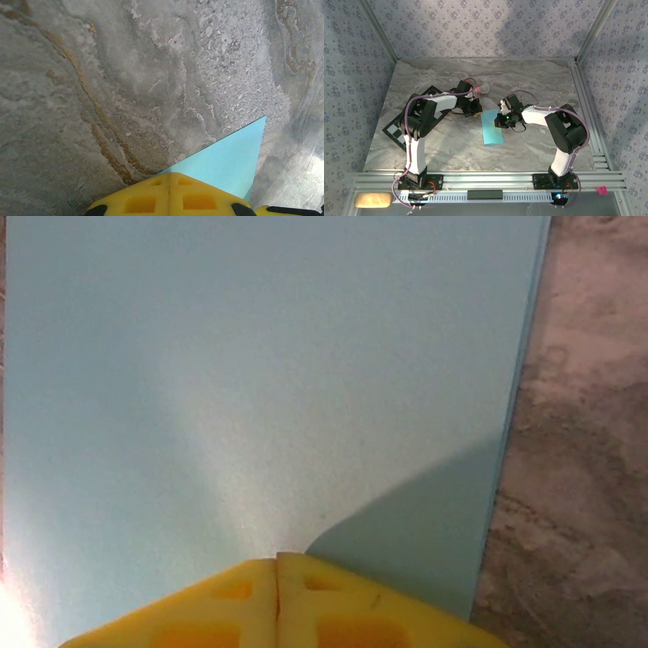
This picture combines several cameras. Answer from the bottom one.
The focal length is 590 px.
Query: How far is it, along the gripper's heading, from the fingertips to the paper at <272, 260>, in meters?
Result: 0.014 meters
